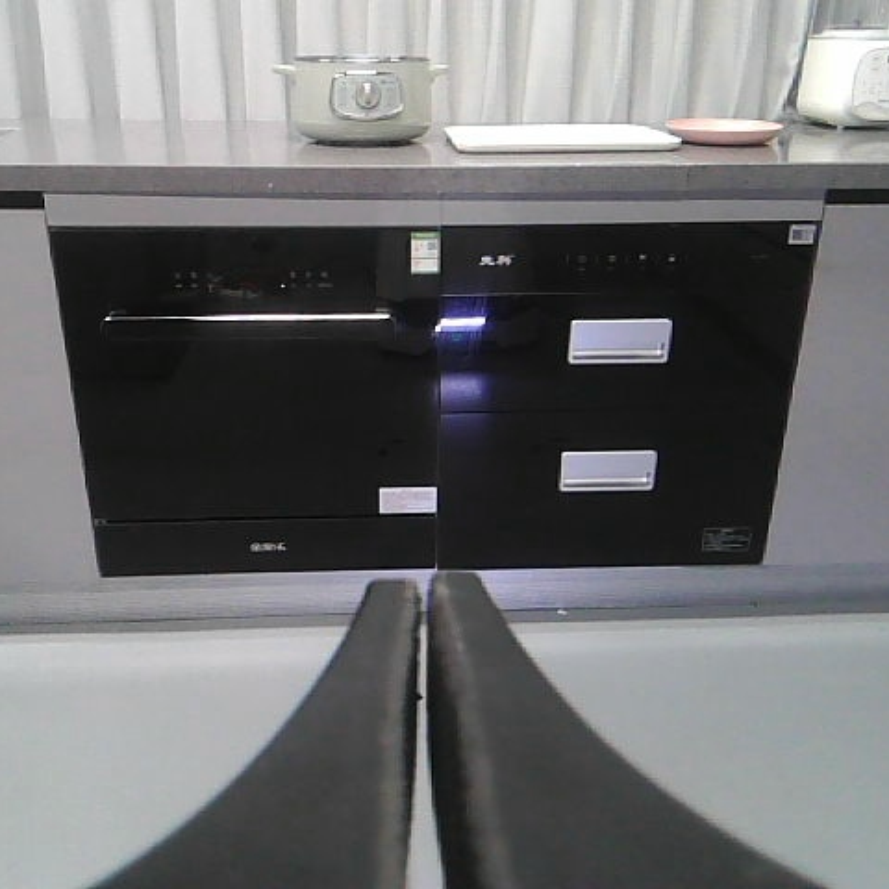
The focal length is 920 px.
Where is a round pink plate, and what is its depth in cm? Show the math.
Position in the image: (723, 132)
Edges: (671, 132), (780, 132)
Size in pixels = 780 - 671 = 109 px
Actual size ~ 17.9 cm
Depth = focal length * actual size / size in pixels = 920 * 17.9 / 109 = 151.1 cm
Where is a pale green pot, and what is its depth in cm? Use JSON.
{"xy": [363, 97], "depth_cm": 149.5}
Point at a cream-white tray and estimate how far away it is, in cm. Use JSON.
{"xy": [565, 136], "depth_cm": 163.2}
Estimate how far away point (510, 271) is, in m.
1.440
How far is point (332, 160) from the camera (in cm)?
141.4
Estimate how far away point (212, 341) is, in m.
1.445
